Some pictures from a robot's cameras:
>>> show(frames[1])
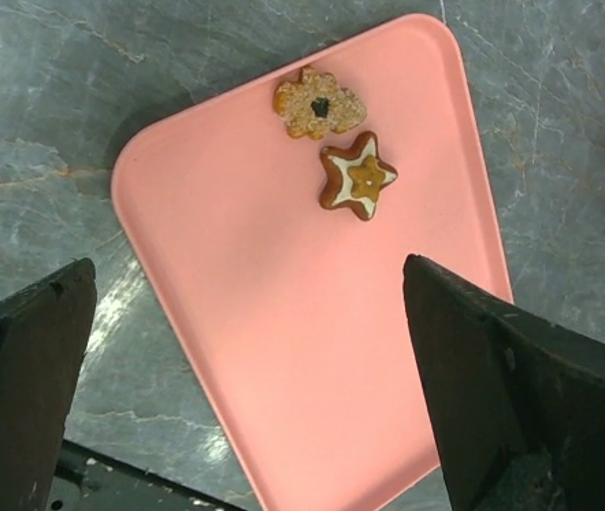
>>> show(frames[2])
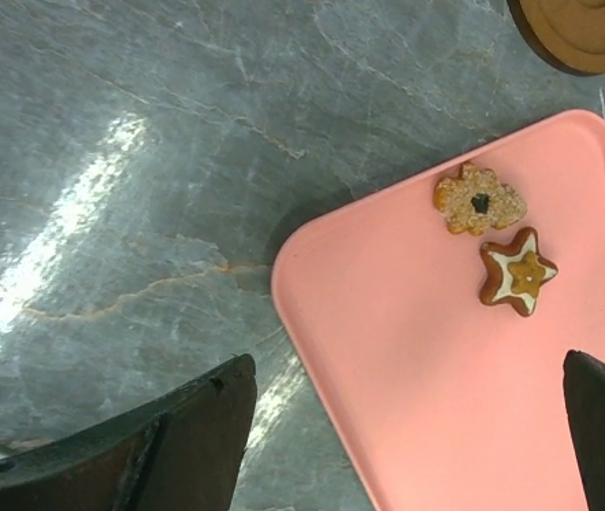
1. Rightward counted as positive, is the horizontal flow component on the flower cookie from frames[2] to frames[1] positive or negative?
negative
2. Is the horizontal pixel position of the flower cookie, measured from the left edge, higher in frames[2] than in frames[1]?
yes
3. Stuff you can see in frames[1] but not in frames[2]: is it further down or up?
down
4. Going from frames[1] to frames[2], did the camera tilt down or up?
up
